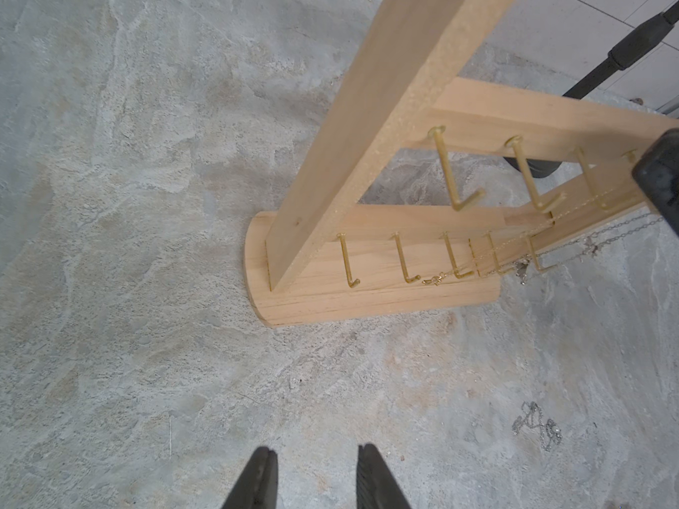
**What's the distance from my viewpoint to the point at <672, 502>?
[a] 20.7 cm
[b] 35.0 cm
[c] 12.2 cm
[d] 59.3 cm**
[b]

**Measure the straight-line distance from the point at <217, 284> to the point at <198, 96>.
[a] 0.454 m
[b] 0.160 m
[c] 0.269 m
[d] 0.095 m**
[b]

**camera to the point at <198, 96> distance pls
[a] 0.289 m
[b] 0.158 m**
[a]

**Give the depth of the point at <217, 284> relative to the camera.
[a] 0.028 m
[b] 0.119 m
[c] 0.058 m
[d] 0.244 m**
[d]

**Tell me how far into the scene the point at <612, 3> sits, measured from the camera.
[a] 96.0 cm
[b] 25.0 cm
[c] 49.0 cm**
[c]

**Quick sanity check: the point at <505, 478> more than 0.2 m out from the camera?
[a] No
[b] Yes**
[b]

